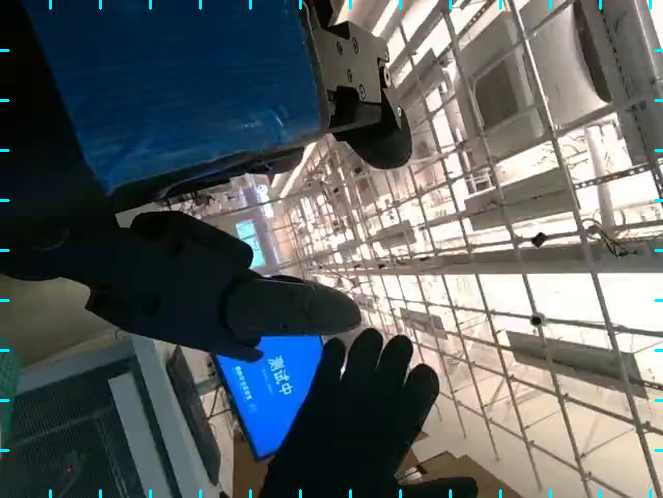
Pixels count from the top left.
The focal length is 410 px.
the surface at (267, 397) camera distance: 123.2 cm
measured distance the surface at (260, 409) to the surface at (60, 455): 52.0 cm
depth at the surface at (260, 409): 122.4 cm
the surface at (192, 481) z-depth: 100.3 cm
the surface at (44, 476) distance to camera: 102.2 cm
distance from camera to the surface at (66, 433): 103.2 cm
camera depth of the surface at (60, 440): 103.0 cm
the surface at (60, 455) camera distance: 103.0 cm
